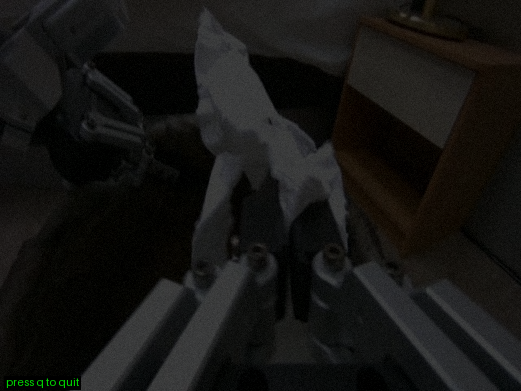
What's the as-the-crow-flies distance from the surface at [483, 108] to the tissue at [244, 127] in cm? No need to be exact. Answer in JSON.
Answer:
{"estimate_cm": 73}
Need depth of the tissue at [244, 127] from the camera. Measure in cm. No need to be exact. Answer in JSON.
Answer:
{"estimate_cm": 13}
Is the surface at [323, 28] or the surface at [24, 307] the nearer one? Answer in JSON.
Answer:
{"estimate": "surface at [24, 307]"}
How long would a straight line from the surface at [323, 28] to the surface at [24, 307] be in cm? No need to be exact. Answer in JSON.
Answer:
{"estimate_cm": 84}
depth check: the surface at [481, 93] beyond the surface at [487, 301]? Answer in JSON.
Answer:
{"estimate": false}
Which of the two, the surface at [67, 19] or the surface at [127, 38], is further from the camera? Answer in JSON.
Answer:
{"estimate": "surface at [127, 38]"}
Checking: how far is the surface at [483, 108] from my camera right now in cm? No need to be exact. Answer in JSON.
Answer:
{"estimate_cm": 61}
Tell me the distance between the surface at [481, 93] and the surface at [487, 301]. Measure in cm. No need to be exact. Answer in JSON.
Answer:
{"estimate_cm": 43}
